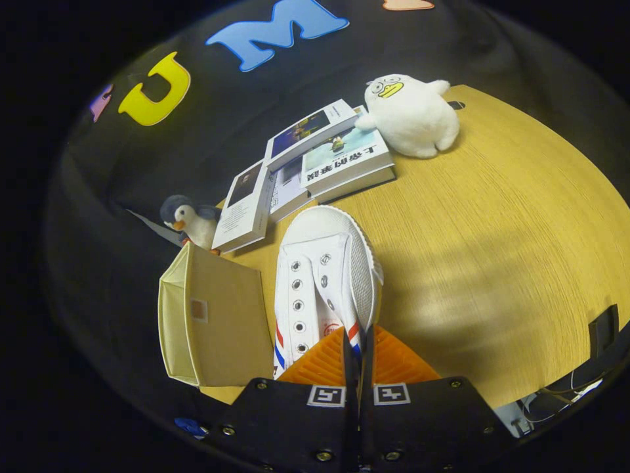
Prompt: Can you tell how far the storage box at column 214, row 322 is from the camera, in cm? No need to be exact. Return JSON.
Response: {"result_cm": 28}

Prompt: Depth estimate for pixel column 432, row 351, please. [cm] No need to be exact. Return JSON.
Response: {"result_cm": 19}

Prompt: How far off is the white shoe at column 325, row 282 from whoever took this picture, in cm? No need to be exact. Return JSON.
Response: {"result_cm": 15}

Prompt: How far apart are the white shoe at column 325, row 282 and the storage box at column 214, row 322 in real space, point to point, in cm? No need to be exact. Return JSON.
Response: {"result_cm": 23}

Prompt: What's the depth to pixel column 225, row 139, in cm? No need to be exact. Return JSON.
Response: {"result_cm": 68}

Prompt: Camera-to-pixel column 333, row 383 range, in cm? No need to be exact. Return JSON.
Response: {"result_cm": 8}

Prompt: Pixel column 392, row 202 is less than 60 centimeters from camera, true? Return JSON.
Response: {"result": true}

